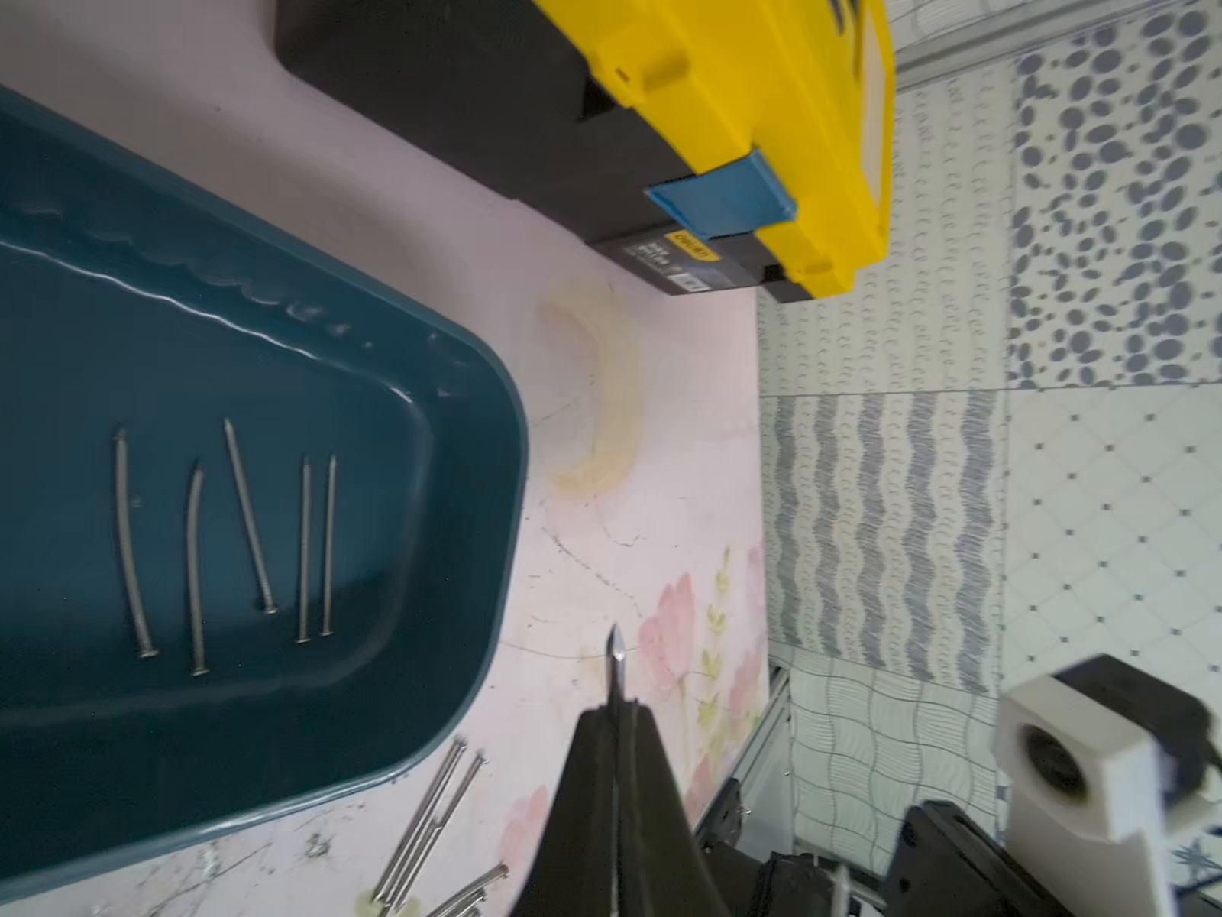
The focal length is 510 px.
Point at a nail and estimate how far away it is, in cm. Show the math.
Position in the image: (248, 513)
Opposite edges: (225, 419), (271, 614)
Size in pixels = sqrt((271 - 225)^2 + (614 - 419)^2) = 200 px
Physical size ≈ 7.5 cm
Depth = focal length * physical size / size in pixels = 510 * 7.5 / 200 = 19.1 cm
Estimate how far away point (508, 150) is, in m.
0.249
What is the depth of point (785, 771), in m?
0.775
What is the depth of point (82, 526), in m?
0.167
